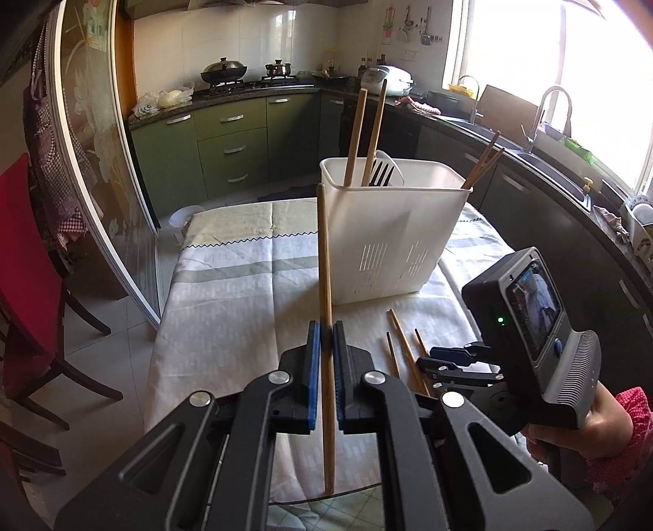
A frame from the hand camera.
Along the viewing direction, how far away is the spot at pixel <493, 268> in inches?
5 inches
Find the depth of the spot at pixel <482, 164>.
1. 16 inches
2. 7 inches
2. 7 inches
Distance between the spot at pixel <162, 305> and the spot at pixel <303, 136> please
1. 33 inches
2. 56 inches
2. 56 inches
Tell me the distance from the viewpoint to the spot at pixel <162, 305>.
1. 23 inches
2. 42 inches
2. 42 inches
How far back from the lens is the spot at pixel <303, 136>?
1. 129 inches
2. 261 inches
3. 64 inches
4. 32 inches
3. 64 inches
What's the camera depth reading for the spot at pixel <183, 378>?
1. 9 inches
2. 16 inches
1. 9 inches
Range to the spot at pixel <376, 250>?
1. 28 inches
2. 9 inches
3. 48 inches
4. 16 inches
2. 9 inches
